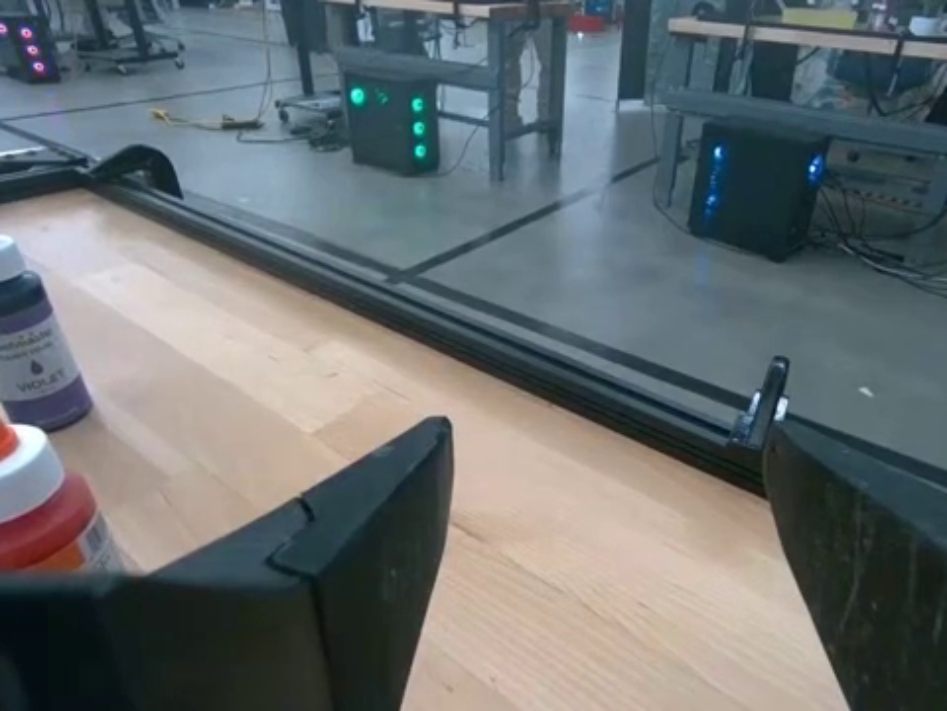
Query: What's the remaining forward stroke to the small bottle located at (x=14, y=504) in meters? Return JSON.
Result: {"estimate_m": 0.05}
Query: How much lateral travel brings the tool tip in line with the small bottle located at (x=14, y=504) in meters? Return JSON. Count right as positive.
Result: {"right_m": -0.16}
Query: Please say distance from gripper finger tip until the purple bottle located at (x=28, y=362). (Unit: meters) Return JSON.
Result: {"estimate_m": 0.33}
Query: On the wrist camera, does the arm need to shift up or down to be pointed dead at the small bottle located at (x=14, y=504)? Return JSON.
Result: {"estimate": "down"}
